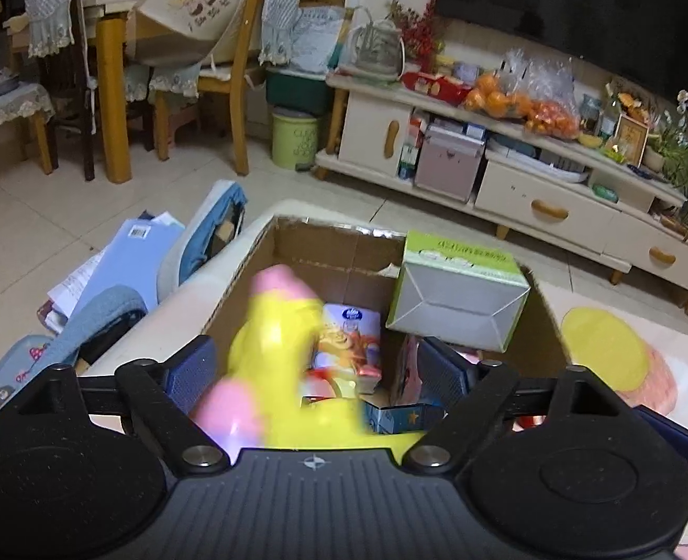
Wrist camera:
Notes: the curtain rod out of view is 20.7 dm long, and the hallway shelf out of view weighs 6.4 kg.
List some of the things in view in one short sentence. There is a cardboard box, a green and white carton, a blurry yellow and pink object, a long cabinet, bags of orange fruit and a wooden chair.
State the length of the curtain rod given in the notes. The curtain rod is 20.7 dm long.
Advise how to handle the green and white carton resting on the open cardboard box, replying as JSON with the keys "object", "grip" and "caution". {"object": "green and white carton", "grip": "hold it by two opposite sides with light, even pressure", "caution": "lift it slowly so it does not tip into the box or get crushed"}
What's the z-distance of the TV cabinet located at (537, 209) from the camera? 123.4 centimetres.
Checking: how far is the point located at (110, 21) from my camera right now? 89.4 centimetres.
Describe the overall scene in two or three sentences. A black gripper reaches over an open cardboard box holding several packages in a home interior. Behind it, a long, light-coloured cabinet with wooden handles is crowded with household items, and wooden furniture stands on a tiled floor.
